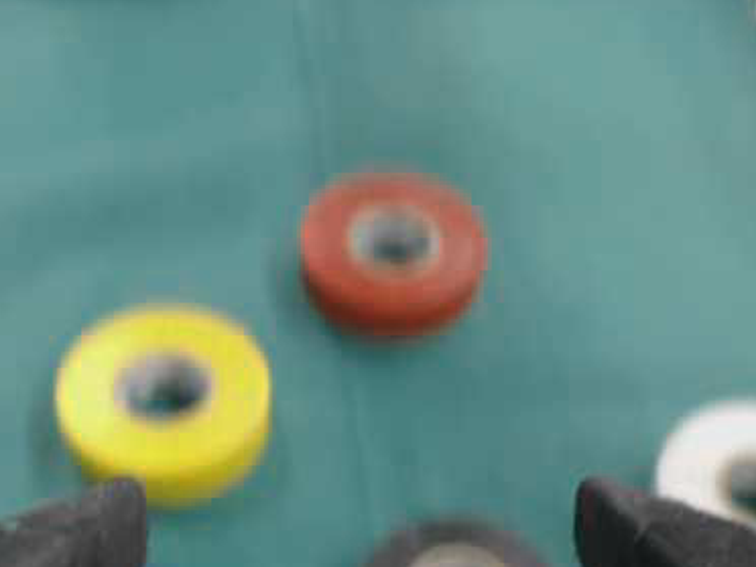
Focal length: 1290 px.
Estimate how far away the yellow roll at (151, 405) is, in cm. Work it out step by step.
Real size ≈ 7.5 cm
Edges: (55, 405), (269, 405)
Size in the image = 269 - 55 = 214 px
Distance from the camera = focal length × real size / size in the image = 1290 × 7.5 / 214 = 45.2 cm
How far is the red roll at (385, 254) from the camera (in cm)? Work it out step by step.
Real size ≈ 7.3 cm
Edges: (301, 254), (486, 254)
Size in the image = 486 - 301 = 185 px
Distance from the camera = focal length × real size / size in the image = 1290 × 7.3 / 185 = 50.9 cm
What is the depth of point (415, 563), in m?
0.42
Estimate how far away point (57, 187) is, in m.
0.54
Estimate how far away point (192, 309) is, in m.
0.51
